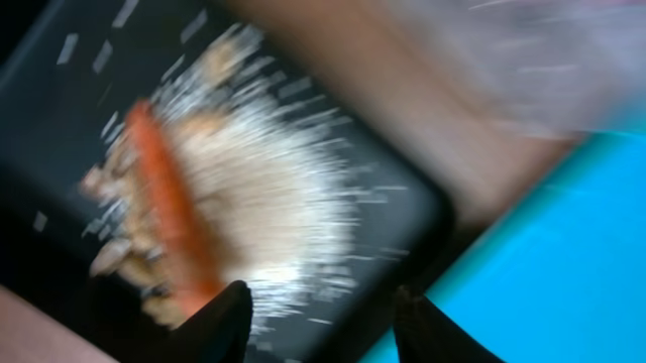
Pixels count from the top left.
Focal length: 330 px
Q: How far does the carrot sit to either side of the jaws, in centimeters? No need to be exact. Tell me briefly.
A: Probably 8 cm left.
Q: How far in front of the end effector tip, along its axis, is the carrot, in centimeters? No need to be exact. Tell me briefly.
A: Around 8 cm to go.
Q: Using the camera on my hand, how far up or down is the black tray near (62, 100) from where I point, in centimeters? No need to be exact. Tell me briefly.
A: A correction of 3 cm up.
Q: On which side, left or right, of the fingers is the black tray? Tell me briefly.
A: Left, I think.
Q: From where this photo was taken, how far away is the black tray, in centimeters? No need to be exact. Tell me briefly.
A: Roughly 19 cm from the viewpoint.
